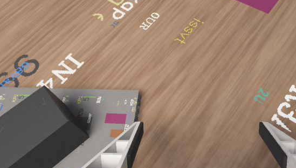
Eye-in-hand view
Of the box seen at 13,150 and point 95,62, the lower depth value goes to the box seen at 13,150.
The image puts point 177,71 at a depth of 21 cm.
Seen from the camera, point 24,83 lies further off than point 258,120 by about 5 cm.
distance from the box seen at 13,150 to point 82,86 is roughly 8 cm
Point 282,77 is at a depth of 19 cm.
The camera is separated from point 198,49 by 22 cm.
